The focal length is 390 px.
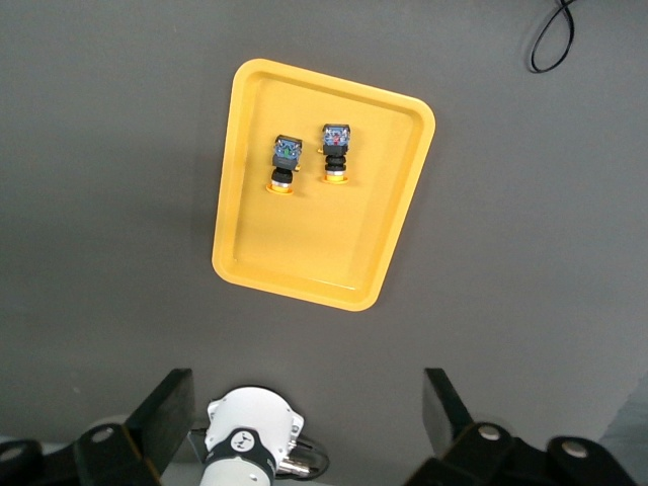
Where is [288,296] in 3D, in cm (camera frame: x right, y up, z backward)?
(-6.3, -8.4, -63.8)

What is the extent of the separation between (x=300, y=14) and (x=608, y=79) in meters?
0.401

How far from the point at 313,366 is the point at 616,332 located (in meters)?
0.525

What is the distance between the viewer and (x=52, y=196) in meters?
0.613

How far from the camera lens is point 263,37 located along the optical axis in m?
0.501

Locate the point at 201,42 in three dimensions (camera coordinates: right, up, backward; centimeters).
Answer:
(-16.3, 26.4, -50.7)

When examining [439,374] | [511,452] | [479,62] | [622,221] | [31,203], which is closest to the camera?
[511,452]

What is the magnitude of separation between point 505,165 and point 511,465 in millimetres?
527

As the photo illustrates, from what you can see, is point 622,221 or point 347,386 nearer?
point 622,221

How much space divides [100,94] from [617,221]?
2.516 ft

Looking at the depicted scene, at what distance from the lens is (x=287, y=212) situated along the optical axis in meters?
0.598

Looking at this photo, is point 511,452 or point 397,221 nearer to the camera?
point 511,452

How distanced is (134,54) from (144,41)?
0.023 meters

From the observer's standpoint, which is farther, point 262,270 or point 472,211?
point 262,270

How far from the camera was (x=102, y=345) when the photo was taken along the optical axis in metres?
0.735

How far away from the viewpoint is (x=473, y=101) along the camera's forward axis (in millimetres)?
518

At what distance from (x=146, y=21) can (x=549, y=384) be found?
86.7cm

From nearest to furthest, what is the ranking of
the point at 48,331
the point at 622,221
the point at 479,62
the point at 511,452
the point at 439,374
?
1. the point at 511,452
2. the point at 439,374
3. the point at 479,62
4. the point at 622,221
5. the point at 48,331

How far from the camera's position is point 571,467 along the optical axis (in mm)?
90

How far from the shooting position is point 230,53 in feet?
1.675

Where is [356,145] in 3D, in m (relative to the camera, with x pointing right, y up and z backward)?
(0.042, 0.139, -0.550)

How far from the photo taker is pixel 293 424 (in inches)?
29.85

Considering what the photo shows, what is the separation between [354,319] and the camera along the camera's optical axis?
67.6cm
